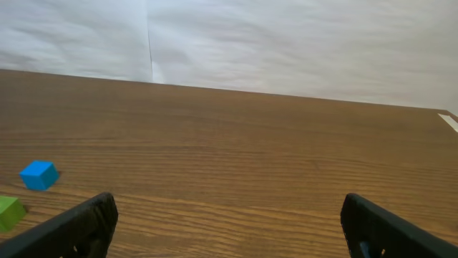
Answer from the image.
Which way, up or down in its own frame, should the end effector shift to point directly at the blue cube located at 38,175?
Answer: The gripper should go down.
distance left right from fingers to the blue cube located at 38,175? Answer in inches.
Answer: My estimate is 9.6 inches to the left.
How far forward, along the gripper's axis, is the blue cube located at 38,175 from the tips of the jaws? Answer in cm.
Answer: About 15.6 centimetres along the axis.
